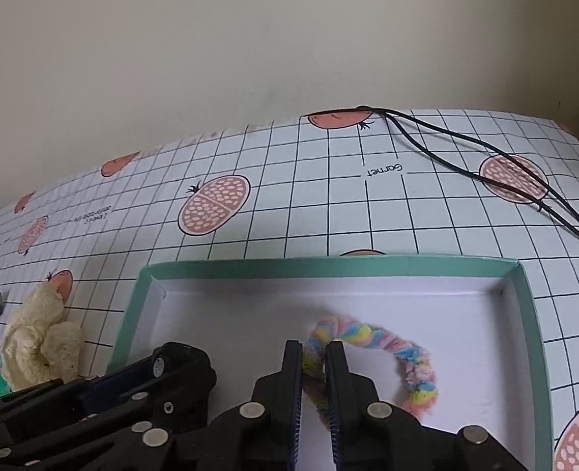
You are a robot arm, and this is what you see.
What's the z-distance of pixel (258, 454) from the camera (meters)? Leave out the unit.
0.061

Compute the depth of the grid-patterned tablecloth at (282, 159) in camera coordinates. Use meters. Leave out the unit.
0.281

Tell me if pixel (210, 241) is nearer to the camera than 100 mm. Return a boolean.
False

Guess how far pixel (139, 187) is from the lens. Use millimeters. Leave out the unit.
319

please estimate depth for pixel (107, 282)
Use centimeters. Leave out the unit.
23.8

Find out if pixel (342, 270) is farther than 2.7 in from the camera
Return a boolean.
True

